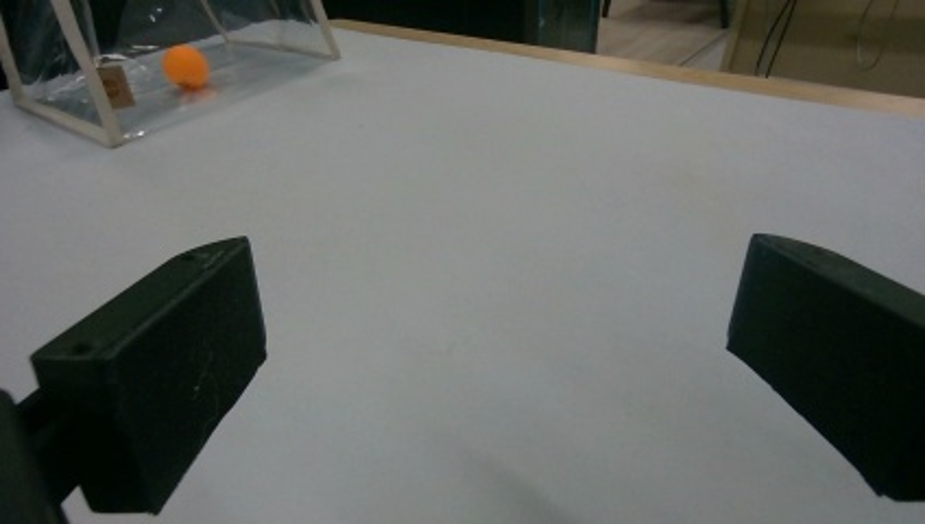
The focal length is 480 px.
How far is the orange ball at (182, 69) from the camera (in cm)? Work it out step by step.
True size ≈ 4.0 cm
Endpoints: (172, 80), (200, 52)
Size in pixels = sqrt((200 - 172)^2 + (80 - 52)^2) = 40 px
Depth = focal length * true size / size in pixels = 480 * 4.0 / 40 = 48.0 cm
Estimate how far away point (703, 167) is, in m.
0.291
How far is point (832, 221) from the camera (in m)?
0.239
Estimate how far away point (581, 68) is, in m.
0.445
